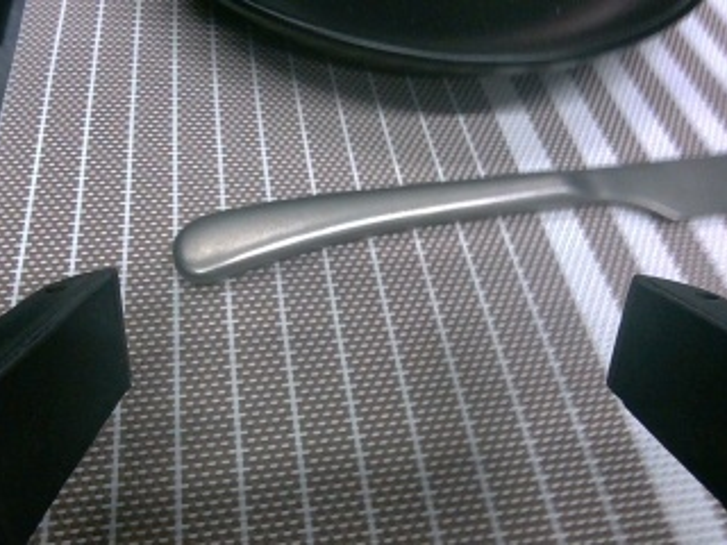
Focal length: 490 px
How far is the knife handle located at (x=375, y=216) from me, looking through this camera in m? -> 0.138
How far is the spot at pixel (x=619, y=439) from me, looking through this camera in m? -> 0.117
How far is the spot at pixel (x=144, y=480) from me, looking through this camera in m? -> 0.098
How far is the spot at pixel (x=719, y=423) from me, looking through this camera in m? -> 0.075
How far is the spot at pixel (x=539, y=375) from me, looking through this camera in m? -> 0.122
